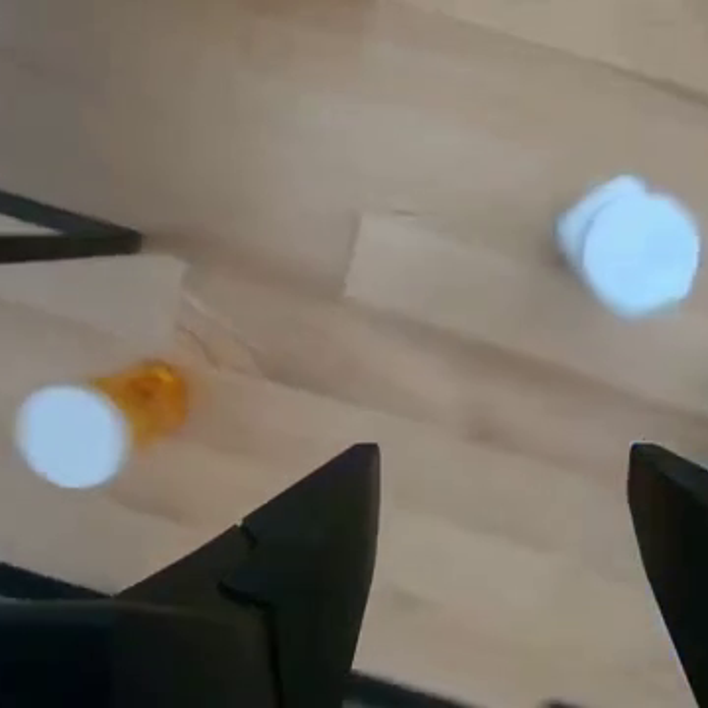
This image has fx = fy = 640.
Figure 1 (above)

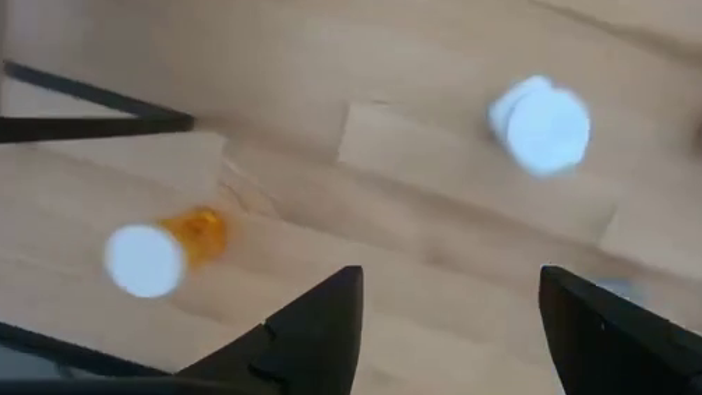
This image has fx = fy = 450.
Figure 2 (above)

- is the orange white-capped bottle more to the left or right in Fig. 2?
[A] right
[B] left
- B
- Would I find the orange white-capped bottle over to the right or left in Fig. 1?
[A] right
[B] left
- B
